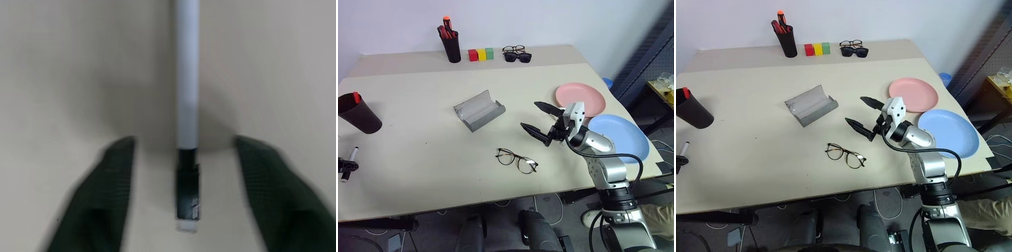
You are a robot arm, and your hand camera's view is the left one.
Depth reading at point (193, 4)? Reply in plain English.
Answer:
It's about 82 millimetres away.
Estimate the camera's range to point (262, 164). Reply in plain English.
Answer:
That's 78 millimetres.
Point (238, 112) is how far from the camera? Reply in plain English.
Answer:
Approximately 95 millimetres.
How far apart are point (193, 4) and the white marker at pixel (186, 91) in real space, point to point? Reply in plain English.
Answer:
About 33 millimetres, straight-line.
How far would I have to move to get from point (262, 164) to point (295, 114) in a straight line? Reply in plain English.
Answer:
They're about 32 millimetres apart.
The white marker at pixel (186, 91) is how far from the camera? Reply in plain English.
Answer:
Roughly 92 millimetres from the viewpoint.
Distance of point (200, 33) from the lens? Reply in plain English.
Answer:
It's 87 millimetres away.
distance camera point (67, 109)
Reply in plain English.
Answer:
Looks like 102 millimetres.
